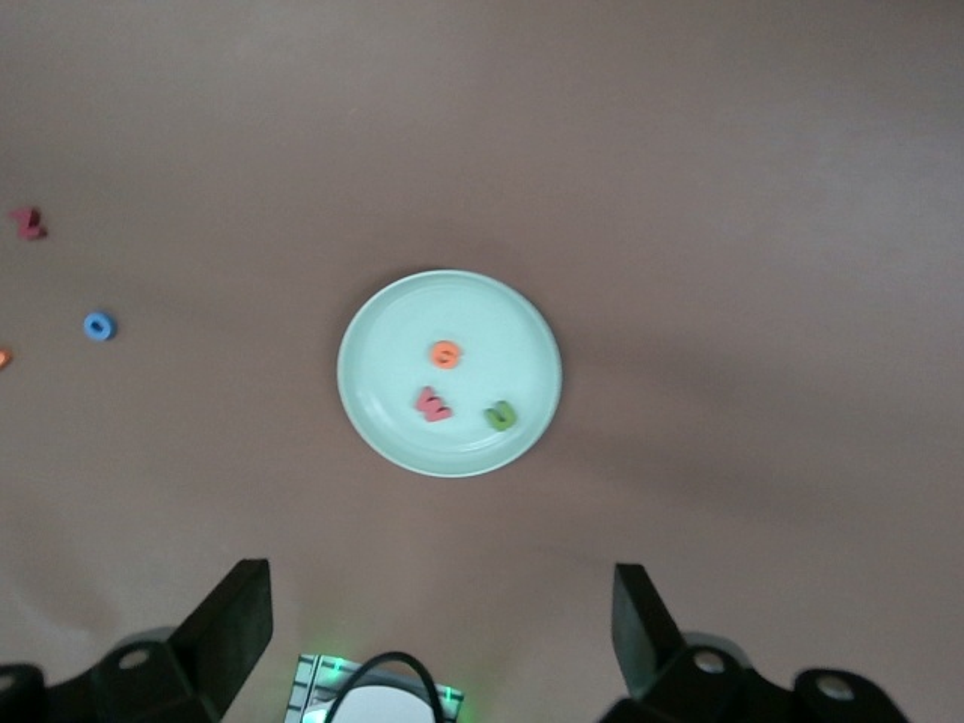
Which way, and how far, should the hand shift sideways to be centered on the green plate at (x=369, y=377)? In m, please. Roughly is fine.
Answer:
left: 0.09
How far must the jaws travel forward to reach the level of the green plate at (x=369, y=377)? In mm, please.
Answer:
381
